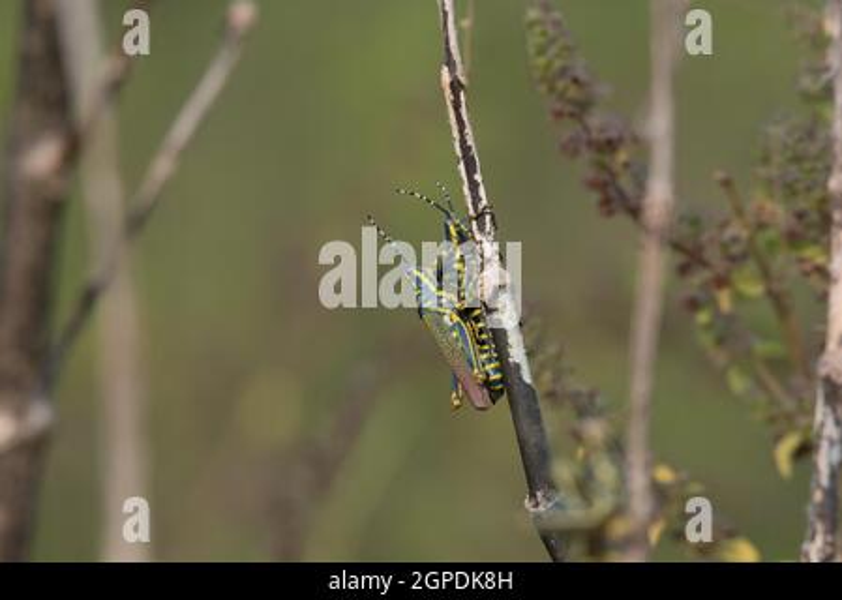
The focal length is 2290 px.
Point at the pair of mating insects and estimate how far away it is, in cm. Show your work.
Pixel: (454, 312)
Edge pixels: (421, 194), (482, 409)
Apparent span = √((482 − 421)² + (409 − 194)²) = 223 px
Actual span ≈ 7.5 cm
Depth = focal length × actual span ÷ apparent span = 2290 × 7.5 ÷ 223 = 77.0 cm
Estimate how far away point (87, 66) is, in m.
0.569
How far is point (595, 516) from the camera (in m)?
0.622
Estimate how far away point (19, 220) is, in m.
0.682
